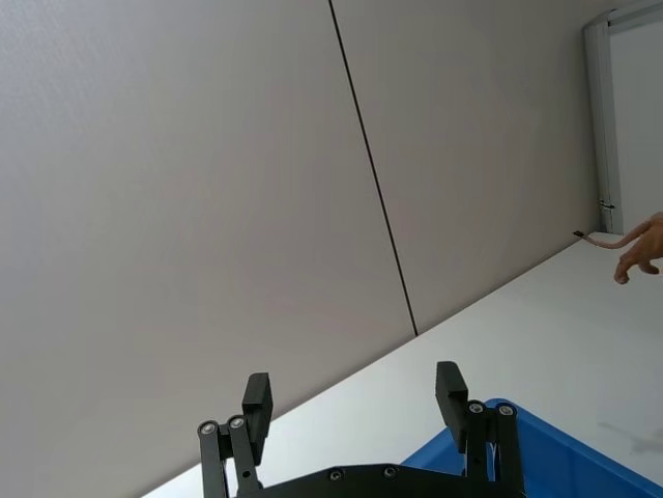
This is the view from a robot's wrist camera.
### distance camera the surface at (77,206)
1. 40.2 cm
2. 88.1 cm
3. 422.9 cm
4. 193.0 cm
1.

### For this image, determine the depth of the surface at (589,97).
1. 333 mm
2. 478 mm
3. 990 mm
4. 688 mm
4.

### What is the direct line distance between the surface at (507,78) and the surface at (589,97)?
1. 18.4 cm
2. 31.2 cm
1.

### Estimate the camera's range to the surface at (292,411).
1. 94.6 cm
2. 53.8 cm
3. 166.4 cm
2.

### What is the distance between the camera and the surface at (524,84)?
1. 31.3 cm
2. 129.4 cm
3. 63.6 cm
3.

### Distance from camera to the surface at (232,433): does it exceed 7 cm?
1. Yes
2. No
1.

